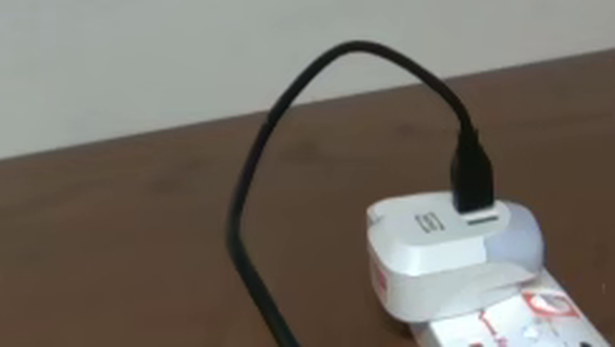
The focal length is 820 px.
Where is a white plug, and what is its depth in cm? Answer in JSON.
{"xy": [451, 262], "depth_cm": 33.0}
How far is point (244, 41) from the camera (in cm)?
58.8
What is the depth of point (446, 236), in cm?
33.5
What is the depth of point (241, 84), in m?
0.60
